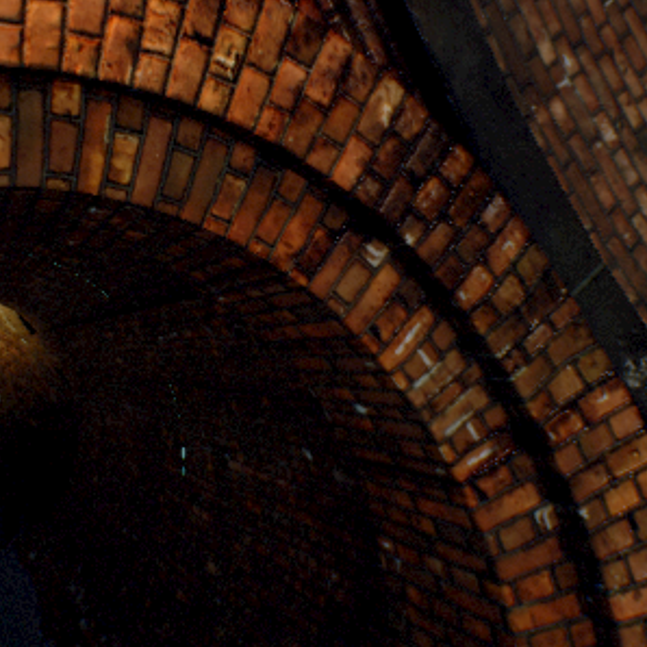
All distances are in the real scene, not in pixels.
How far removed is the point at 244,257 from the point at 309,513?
3336 millimetres

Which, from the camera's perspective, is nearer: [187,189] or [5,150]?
[5,150]

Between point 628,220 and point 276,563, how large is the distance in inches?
146

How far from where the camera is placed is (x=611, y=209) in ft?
9.86

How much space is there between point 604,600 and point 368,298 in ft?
4.19

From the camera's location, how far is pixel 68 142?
1.78 meters

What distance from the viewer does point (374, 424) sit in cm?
283

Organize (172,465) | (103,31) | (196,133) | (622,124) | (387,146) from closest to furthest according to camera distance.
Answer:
(103,31) → (196,133) → (387,146) → (622,124) → (172,465)

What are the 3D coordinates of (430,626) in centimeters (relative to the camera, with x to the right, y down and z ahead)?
(39, 117, 299)

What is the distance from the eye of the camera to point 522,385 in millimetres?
2543

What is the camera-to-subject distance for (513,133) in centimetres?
259

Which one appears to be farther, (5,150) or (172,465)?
(172,465)

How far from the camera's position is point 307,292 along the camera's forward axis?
232cm

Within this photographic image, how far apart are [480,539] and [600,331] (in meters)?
0.87

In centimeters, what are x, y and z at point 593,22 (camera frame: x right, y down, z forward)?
(109, -126, 298)

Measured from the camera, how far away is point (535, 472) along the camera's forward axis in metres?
2.70

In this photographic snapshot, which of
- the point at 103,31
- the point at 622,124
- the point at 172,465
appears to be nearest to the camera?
the point at 103,31

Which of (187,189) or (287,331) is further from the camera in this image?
(287,331)

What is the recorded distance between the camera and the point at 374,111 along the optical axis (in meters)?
2.19

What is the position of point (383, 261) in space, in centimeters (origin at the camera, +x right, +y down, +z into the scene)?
(19, -22, 242)

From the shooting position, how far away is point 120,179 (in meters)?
1.89

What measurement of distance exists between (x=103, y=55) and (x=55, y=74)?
0.13m

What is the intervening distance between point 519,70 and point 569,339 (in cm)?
104
